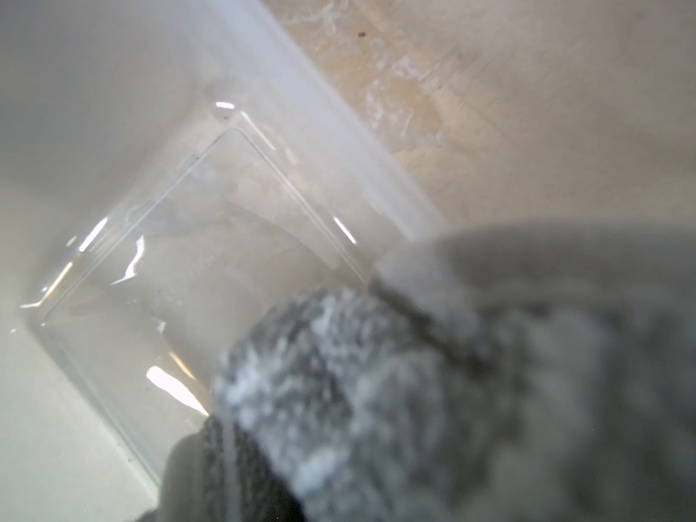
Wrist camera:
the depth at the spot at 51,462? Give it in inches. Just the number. 4.5
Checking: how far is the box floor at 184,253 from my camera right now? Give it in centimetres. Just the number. 10.8
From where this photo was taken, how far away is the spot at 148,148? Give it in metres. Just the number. 0.105
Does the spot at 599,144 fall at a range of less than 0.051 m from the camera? no
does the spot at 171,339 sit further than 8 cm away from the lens yes
